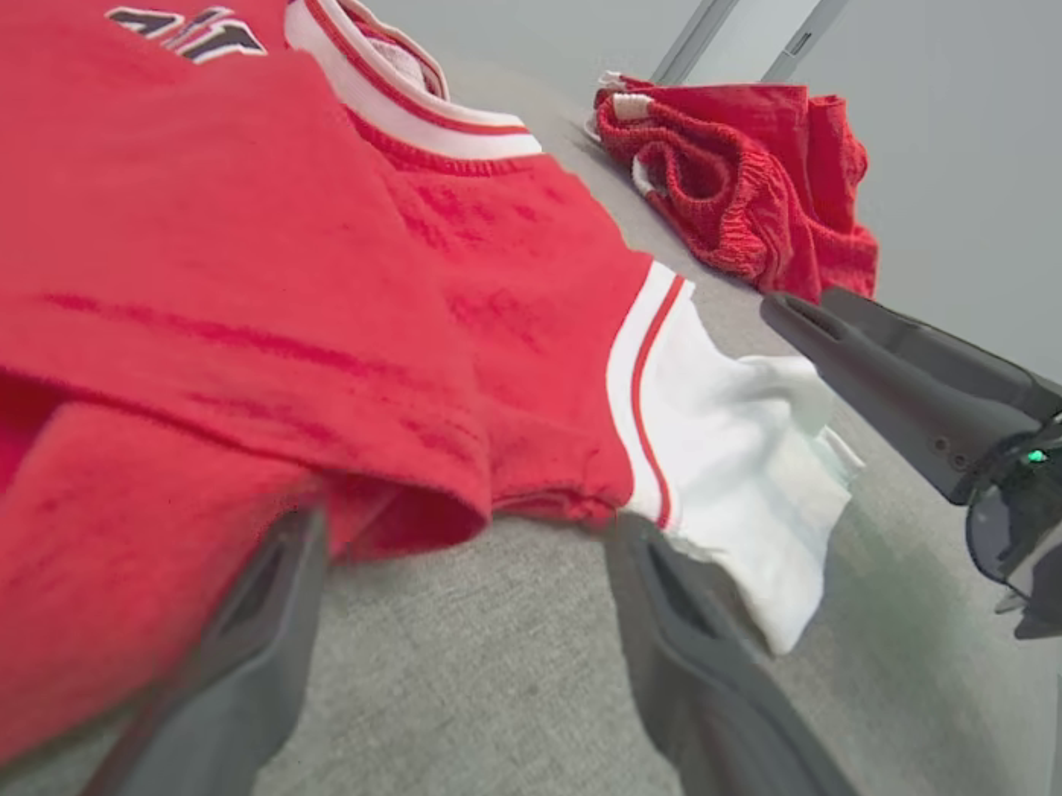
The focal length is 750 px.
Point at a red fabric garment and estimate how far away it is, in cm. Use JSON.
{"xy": [740, 152], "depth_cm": 34.6}
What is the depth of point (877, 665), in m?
0.21
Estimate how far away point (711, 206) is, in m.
0.35
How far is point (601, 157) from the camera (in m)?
0.40
